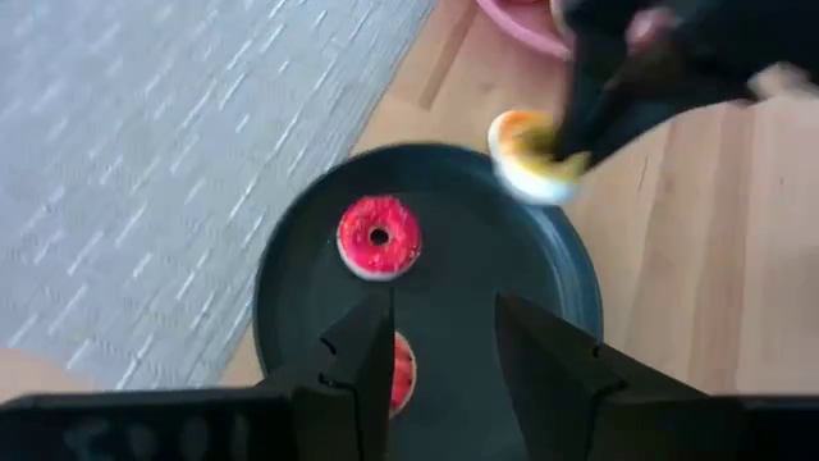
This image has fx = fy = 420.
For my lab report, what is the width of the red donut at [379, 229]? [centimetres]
roughly 5.2 centimetres
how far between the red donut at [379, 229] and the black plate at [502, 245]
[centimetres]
Approximately 8.6 centimetres.
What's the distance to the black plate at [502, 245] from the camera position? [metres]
About 0.287 metres.
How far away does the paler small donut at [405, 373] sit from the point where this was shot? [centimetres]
It's about 23.4 centimetres away.
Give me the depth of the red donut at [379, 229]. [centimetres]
The depth is 26.7 centimetres.
